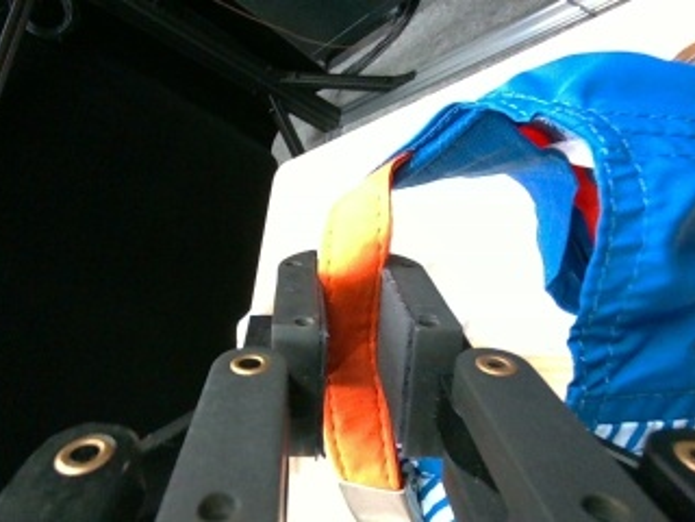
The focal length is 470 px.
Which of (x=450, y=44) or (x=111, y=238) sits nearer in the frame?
(x=111, y=238)

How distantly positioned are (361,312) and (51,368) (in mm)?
1237

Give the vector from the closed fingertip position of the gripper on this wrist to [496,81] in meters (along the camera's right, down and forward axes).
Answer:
(0.148, -0.187, 0.371)

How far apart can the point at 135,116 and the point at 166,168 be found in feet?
0.553

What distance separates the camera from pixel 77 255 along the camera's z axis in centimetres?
115.1

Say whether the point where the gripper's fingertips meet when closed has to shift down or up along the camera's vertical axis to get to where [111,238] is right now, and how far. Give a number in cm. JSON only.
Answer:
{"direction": "up", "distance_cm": 7.1}

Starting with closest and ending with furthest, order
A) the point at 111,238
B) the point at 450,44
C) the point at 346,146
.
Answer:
the point at 346,146 → the point at 111,238 → the point at 450,44

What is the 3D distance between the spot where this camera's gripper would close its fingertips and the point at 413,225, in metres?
0.403

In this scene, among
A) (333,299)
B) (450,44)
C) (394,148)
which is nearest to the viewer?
(333,299)

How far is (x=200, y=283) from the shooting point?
1.428 meters

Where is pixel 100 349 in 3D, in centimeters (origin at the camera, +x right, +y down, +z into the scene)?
(-64.3, 23.0, 117.2)

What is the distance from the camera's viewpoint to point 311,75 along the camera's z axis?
1.633 meters

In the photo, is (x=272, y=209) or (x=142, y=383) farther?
(x=142, y=383)

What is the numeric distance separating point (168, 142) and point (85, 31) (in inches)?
14.13

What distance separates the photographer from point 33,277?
106.6 cm

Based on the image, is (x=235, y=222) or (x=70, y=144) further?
(x=235, y=222)

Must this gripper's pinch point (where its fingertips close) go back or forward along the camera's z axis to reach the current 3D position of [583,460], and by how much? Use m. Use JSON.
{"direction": "back", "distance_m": 0.057}

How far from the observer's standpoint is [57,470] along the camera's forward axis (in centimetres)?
5.1

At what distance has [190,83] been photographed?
147.5cm

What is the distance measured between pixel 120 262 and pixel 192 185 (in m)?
0.343

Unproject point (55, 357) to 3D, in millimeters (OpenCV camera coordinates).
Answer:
(-715, 237, 1088)

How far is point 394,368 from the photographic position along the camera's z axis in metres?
0.087

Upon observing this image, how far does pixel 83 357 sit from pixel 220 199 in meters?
0.645

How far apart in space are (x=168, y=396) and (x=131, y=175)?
2.104ft

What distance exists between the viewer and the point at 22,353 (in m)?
1.034

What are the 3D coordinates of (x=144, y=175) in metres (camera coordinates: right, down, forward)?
(-0.591, -0.250, 1.322)

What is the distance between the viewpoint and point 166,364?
130.8cm
